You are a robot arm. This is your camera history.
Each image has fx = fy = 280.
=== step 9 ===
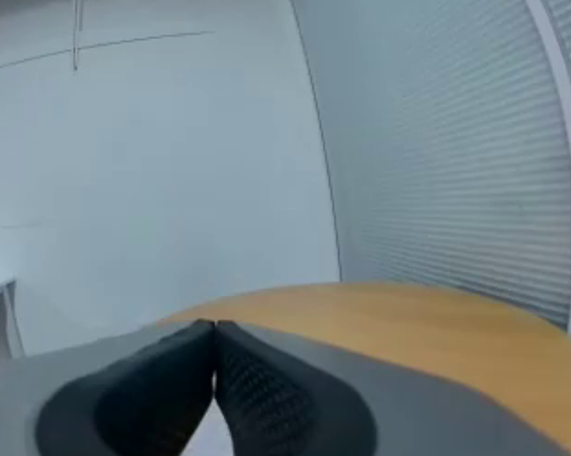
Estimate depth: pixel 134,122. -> About 1.37 m from the camera.
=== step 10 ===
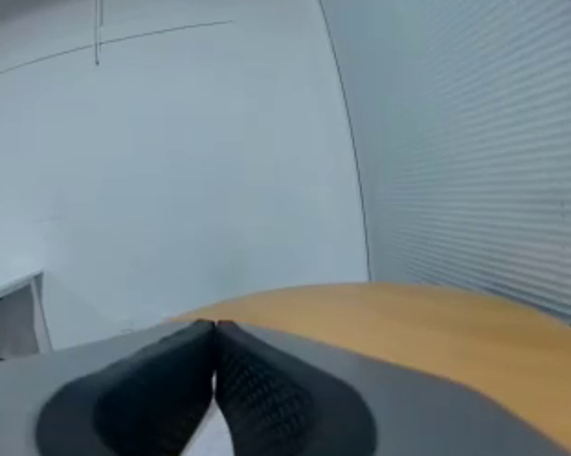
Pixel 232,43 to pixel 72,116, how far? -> It's about 1.11 m.
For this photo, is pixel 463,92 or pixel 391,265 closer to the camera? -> Pixel 463,92.
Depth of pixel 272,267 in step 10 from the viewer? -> 1.62 m from the camera.
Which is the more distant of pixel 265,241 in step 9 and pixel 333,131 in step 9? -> Pixel 265,241 in step 9, I'd say.
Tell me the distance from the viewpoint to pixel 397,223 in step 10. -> 1.15 m, roughly.
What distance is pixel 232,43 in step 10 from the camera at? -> It's 1.44 m away.
